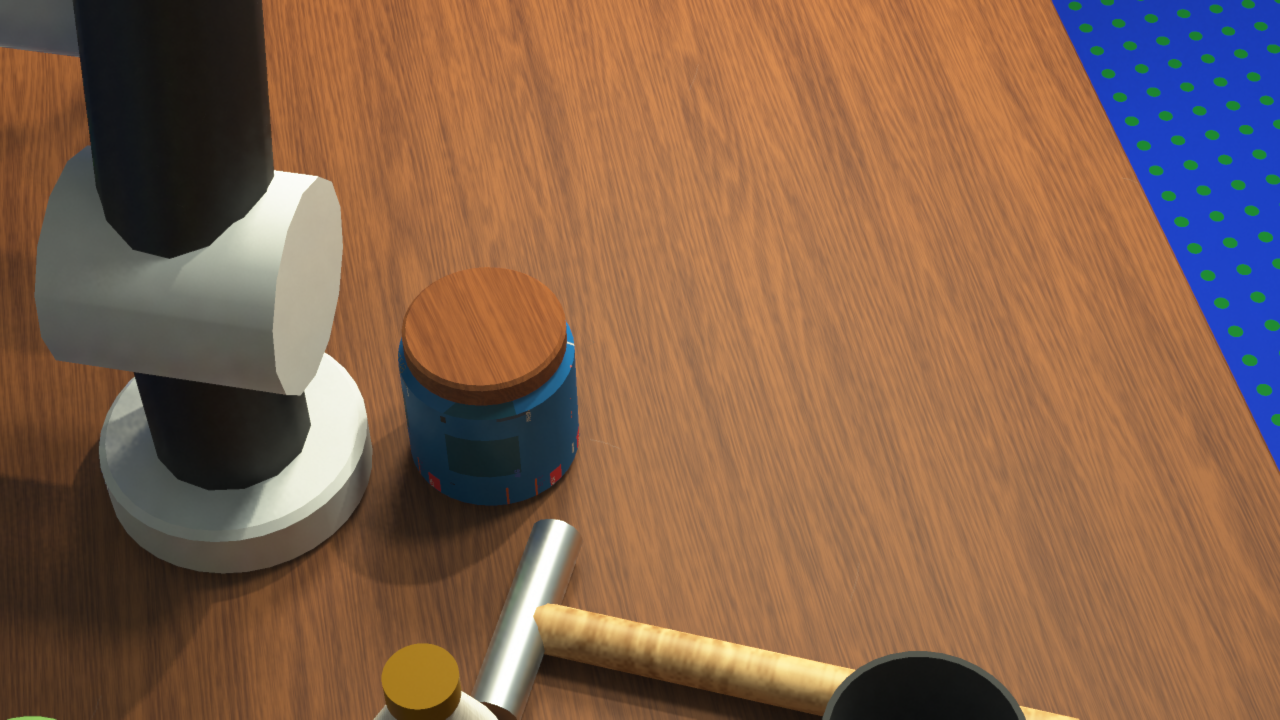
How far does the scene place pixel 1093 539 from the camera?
3.791 ft

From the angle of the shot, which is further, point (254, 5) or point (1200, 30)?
point (1200, 30)

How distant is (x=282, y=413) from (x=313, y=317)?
66 mm

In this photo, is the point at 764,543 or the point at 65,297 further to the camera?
the point at 764,543

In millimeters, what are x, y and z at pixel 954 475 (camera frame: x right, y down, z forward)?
(164, 60, 1183)

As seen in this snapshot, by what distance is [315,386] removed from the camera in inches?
46.54

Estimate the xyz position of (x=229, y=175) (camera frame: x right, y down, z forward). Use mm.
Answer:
(-182, -82, 1008)

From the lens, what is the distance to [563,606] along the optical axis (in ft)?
3.636

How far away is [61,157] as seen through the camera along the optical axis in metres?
1.344

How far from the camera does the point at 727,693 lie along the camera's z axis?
1.087 meters

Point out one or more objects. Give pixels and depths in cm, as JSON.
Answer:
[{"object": "jar", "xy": [489, 386], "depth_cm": 110.2}]

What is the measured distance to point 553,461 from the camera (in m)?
1.162

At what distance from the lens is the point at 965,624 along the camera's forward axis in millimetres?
1123

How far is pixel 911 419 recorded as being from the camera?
3.961 feet

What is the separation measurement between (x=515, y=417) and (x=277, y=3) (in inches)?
17.22

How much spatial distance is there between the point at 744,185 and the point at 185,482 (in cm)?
37.8

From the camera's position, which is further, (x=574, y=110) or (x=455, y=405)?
(x=574, y=110)

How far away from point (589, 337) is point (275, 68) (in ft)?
0.968
